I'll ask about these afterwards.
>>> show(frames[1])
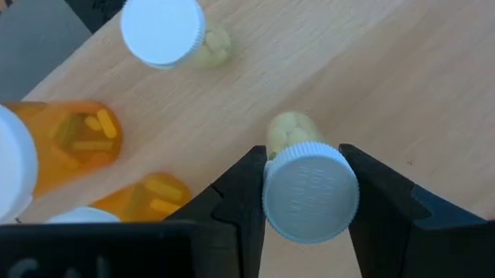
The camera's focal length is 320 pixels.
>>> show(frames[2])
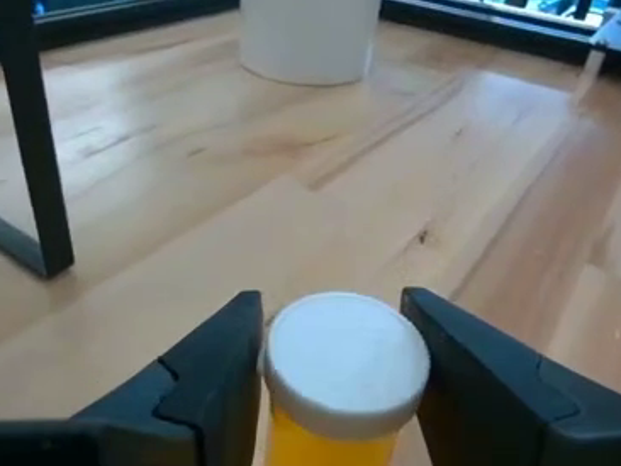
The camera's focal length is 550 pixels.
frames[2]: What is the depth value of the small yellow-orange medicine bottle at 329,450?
It's about 8.5cm away.
